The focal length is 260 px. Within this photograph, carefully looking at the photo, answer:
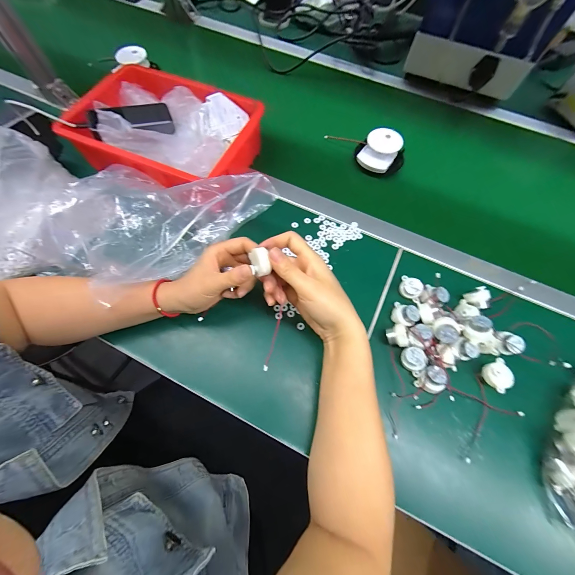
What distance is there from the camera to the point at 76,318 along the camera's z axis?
0.332m

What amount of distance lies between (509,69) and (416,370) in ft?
2.211

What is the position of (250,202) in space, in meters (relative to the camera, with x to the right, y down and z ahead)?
(-0.048, -0.109, 0.334)

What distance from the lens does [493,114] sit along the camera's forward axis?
0.571m

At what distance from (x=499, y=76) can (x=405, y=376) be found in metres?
0.683

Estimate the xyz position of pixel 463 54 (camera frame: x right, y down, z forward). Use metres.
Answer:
(0.371, -0.491, 0.550)

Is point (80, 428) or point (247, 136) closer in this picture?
point (80, 428)

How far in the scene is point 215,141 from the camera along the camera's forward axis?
0.425 meters

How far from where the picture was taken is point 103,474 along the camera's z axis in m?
0.268

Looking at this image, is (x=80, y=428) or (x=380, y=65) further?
(x=380, y=65)

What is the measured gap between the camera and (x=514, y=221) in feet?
1.845

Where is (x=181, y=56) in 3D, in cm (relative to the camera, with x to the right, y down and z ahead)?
(-32.5, -70.6, 80.0)

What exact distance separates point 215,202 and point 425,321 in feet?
1.081

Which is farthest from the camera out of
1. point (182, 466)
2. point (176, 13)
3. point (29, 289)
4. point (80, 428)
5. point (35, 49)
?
point (176, 13)

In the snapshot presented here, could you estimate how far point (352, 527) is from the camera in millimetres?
252

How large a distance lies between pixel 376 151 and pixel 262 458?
1.989ft

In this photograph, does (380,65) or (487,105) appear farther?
(380,65)

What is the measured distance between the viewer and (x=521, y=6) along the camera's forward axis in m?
0.436

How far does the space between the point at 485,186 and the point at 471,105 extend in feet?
0.590

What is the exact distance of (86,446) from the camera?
27.9cm

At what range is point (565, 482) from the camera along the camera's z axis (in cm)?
30.3

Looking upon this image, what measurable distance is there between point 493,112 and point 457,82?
110 millimetres

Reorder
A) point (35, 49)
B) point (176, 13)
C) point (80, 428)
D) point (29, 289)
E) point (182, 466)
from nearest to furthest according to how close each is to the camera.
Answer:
point (80, 428) < point (29, 289) < point (182, 466) < point (35, 49) < point (176, 13)
